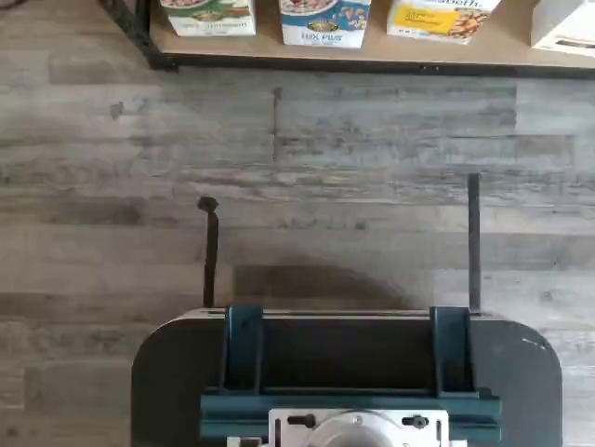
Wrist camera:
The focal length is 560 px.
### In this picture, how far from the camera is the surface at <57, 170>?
Approximately 1002 millimeters

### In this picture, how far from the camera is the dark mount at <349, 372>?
Approximately 665 millimeters

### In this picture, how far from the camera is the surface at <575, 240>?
Approximately 977 millimeters

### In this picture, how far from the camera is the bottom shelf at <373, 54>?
Approximately 916 millimeters

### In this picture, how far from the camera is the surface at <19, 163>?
Approximately 1003 millimeters

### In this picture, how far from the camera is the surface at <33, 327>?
Approximately 998 millimeters

